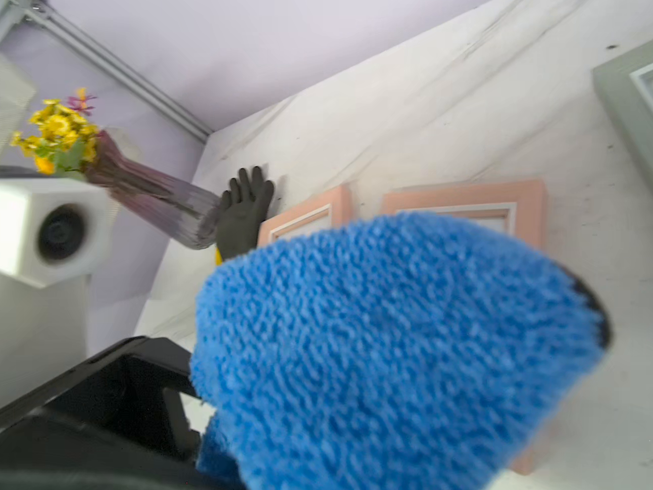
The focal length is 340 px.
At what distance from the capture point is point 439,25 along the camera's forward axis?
1.468 ft

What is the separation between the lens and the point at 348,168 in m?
0.453

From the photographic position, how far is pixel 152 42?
613mm

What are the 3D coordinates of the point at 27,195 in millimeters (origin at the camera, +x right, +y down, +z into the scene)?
(-103, -16, 113)

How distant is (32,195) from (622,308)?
321mm

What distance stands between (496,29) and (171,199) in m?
0.494

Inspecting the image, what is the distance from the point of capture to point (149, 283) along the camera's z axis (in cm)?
73.6

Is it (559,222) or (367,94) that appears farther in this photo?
(367,94)

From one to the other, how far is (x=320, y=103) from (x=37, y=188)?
1.629ft

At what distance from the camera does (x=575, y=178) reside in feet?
0.901

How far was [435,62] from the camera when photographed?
42.5cm

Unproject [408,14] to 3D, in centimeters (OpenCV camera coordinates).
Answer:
(11.1, -29.4, 45.8)

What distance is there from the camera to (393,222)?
0.066 metres

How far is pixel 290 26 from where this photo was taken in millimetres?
516

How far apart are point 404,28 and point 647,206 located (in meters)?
0.368

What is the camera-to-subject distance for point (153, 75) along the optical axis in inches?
27.30

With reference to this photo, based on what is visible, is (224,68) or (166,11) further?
(224,68)

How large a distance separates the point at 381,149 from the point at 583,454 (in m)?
0.327

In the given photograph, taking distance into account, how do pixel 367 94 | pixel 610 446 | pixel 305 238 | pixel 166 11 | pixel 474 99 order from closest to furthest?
pixel 305 238 < pixel 610 446 < pixel 474 99 < pixel 367 94 < pixel 166 11

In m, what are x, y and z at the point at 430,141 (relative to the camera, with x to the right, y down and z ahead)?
(0.116, -0.110, 0.383)

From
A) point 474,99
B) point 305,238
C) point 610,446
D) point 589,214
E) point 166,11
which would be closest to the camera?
point 305,238

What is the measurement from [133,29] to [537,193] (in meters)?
0.695

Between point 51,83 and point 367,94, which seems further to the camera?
point 51,83
